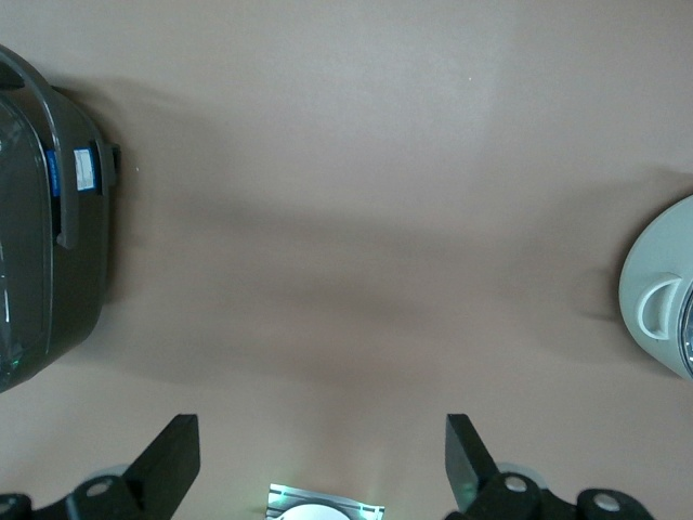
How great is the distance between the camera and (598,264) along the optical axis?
21.92 inches

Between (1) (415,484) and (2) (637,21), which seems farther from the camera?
(1) (415,484)

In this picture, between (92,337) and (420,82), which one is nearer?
(420,82)

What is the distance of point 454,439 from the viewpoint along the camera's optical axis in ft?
0.45

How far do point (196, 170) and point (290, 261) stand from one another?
172 millimetres

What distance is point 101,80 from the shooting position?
523 mm

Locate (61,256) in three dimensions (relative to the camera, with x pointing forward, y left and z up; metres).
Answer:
(0.451, 0.313, 0.009)

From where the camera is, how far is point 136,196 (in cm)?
56.4

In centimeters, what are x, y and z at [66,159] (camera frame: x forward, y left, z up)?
(42.4, 28.9, 10.7)

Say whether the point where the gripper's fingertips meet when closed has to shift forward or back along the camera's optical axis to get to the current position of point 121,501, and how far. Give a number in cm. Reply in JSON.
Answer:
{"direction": "back", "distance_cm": 6.5}

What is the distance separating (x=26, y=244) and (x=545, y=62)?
1.952ft

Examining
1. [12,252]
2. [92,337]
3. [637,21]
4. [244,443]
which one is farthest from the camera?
[244,443]

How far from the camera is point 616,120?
0.50 m

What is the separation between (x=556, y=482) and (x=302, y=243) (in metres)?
0.55

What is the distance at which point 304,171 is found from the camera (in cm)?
54.2

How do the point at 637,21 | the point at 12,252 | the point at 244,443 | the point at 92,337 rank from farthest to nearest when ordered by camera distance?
the point at 244,443
the point at 92,337
the point at 637,21
the point at 12,252

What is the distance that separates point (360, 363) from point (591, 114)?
44.5 cm

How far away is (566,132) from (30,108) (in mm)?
592

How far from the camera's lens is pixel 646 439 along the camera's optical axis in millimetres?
630

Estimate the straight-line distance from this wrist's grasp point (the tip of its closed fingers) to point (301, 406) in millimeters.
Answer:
512

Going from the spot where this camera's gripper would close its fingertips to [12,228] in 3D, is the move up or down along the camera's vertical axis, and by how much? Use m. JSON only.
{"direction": "up", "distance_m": 0.097}

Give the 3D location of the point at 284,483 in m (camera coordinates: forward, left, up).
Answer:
(0.693, 0.109, -0.364)

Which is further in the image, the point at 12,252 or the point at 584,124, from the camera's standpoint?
the point at 584,124

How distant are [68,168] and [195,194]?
0.509ft

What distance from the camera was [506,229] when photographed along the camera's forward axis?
54.9cm

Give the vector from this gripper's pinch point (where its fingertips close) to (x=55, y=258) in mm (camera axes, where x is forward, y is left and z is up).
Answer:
(279, 303, 69)

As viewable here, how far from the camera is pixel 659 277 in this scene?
451 millimetres
